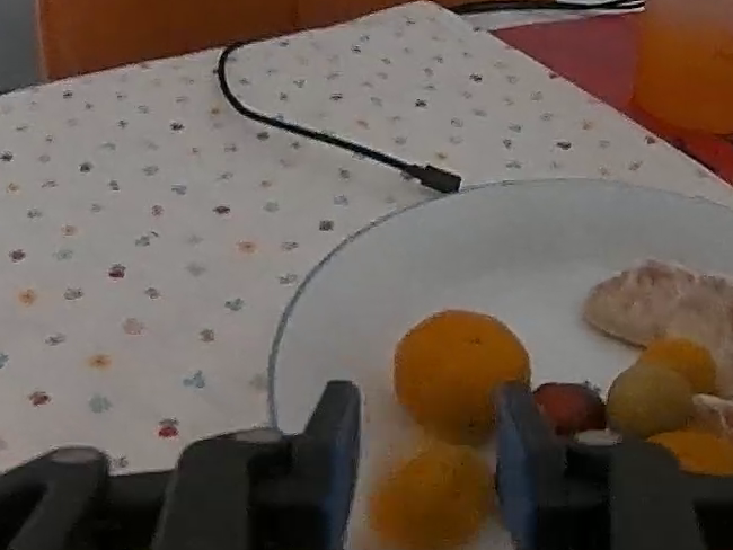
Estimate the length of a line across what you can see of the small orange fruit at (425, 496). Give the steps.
Physical size ≈ 2.8 cm
Edge pixels: (388, 473), (480, 531)
Apparent size = sqrt((480 - 388)^2 + (531 - 473)^2) = 109 px
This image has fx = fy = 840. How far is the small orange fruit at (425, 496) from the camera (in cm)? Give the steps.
Distance from the camera = focal length * physical size / apparent size = 840 * 2.8 / 109 = 21.6 cm
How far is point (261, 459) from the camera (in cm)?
10.1
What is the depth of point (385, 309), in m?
0.259
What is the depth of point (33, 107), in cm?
41.7
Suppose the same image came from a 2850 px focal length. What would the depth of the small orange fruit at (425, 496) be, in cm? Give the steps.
Distance from the camera = focal length * physical size / apparent size = 2850 * 2.8 / 109 = 73.2 cm
